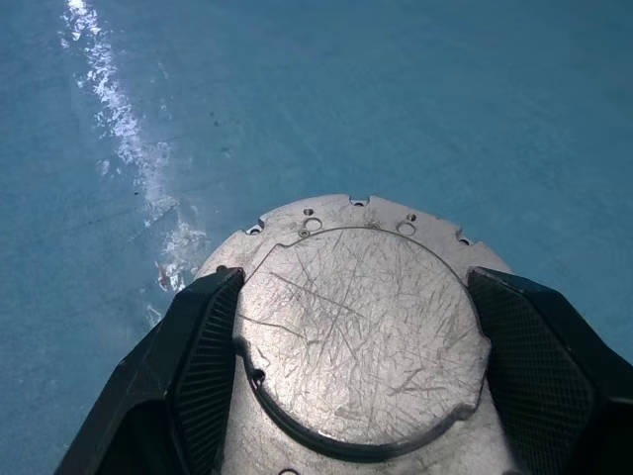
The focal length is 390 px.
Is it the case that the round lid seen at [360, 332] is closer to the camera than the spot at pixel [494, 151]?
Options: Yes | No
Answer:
Yes
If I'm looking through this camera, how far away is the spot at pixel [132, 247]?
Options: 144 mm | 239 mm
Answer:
144 mm
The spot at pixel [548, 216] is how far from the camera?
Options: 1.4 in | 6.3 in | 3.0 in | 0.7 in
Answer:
6.3 in
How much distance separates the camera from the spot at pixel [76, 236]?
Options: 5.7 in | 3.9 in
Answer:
5.7 in
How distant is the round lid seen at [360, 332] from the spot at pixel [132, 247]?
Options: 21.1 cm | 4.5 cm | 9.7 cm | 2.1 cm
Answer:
9.7 cm
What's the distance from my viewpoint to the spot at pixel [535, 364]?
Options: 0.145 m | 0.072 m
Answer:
0.072 m
